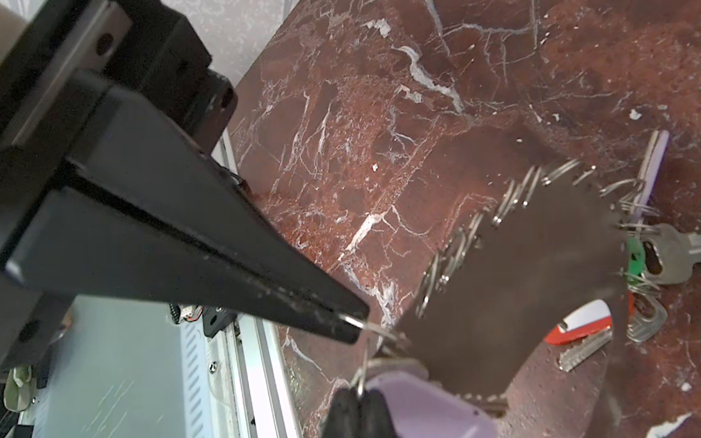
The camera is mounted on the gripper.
### Depth to point (597, 3), please. (in centimeters) Leave out the unit.
26.9

### Depth to point (597, 84), please. (in centimeters) Leave out the unit.
25.3

### Depth to point (685, 232), please. (in centimeters) Leave out the unit.
20.3

### Depth to point (18, 314), please. (in centimeters) Leave out the unit.
10.6

